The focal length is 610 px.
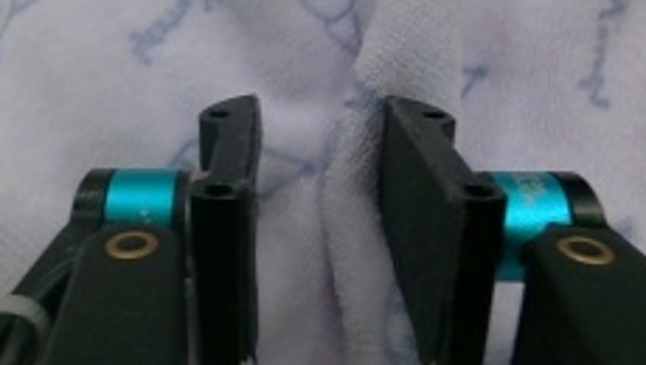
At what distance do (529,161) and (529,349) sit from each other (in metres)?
0.047

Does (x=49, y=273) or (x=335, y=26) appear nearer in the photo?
(x=49, y=273)

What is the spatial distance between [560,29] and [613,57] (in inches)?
0.46

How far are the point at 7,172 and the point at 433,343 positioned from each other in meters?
0.067

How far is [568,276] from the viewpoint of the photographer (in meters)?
0.070

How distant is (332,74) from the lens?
4.55 inches

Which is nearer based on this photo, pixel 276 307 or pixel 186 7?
pixel 276 307

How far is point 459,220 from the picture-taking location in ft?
0.248

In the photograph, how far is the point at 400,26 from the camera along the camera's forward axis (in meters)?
0.116

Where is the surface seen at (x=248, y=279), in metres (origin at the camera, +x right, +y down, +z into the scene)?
(-0.010, 0.012, 0.077)

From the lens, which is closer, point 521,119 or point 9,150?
point 9,150

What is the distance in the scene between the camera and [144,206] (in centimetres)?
8.1

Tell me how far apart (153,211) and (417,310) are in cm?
3.8

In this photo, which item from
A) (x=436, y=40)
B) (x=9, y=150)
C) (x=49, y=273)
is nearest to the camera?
(x=49, y=273)

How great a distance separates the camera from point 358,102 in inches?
4.25

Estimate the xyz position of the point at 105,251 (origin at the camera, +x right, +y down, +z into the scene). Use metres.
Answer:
(-0.025, 0.008, 0.068)

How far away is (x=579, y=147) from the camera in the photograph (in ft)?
0.380

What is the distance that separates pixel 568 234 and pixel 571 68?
58 mm

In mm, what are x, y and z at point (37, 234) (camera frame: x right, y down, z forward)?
(-43, 8, 88)

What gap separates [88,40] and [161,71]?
0.048ft

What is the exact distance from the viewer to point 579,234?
78mm

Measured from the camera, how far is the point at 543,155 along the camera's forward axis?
11.4cm

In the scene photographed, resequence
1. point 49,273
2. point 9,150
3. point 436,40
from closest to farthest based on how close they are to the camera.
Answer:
point 49,273 → point 9,150 → point 436,40
